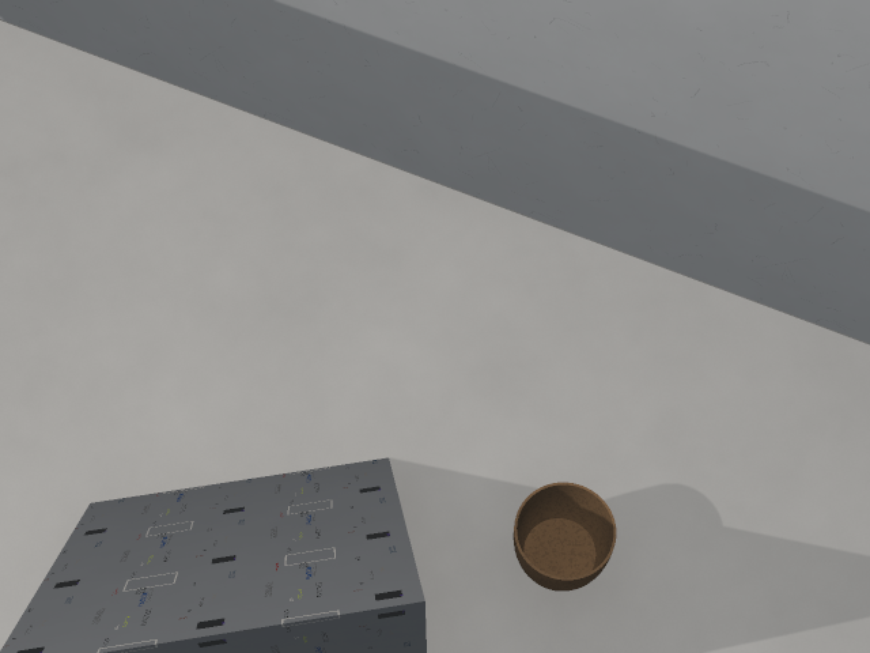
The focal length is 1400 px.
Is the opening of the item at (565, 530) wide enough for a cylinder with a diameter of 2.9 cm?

yes

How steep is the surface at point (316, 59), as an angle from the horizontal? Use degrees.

90

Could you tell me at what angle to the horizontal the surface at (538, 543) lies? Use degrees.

0

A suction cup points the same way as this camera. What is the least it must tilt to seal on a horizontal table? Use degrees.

27

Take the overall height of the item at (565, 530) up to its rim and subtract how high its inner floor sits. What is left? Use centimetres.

3.2

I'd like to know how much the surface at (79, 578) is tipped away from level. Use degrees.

55

